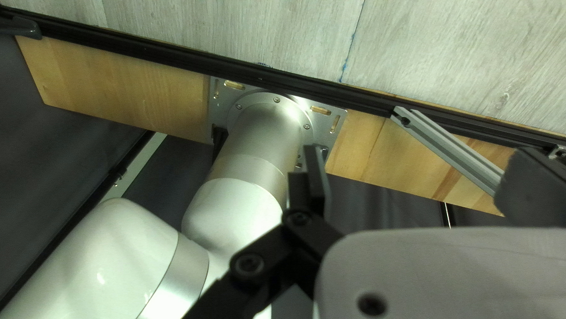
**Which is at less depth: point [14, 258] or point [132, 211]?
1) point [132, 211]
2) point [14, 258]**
1)

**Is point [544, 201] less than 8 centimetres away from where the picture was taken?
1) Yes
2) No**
2)

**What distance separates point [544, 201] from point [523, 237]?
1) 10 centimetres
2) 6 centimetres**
2)

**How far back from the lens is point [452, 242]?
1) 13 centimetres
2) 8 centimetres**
2)

